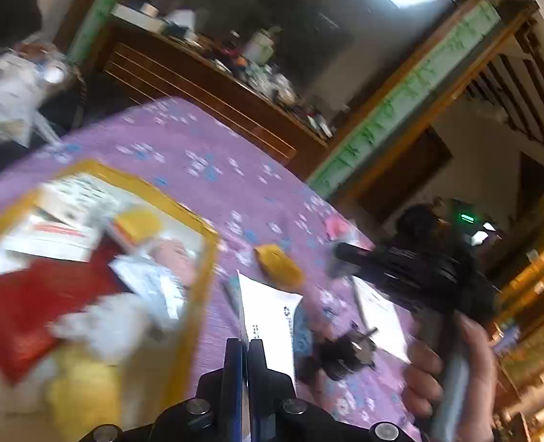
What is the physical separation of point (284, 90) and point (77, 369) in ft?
4.388

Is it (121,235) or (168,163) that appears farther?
(168,163)

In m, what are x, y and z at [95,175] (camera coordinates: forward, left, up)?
(0.289, 0.195, 0.058)

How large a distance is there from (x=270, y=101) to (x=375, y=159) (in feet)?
2.049

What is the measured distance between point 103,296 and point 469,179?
5328 millimetres

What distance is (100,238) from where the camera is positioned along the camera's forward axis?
227mm

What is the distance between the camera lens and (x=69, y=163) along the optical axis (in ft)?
0.974

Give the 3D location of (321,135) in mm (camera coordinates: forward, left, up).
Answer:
(1368, -239, 409)

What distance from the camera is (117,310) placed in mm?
166

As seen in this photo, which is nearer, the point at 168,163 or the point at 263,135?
the point at 168,163

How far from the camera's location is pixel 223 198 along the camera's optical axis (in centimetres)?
51.0

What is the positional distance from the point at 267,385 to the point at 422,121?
5.092 ft

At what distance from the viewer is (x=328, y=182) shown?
162.7 centimetres

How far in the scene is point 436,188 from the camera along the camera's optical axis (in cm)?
435.1

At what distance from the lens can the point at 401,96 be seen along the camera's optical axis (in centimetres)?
134.9

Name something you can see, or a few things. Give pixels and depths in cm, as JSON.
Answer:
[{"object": "yellow-rimmed tray", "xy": [204, 244], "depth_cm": 34.1}, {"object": "purple-clothed tabletop", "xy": [158, 162], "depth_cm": 44.7}]

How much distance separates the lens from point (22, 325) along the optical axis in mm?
132
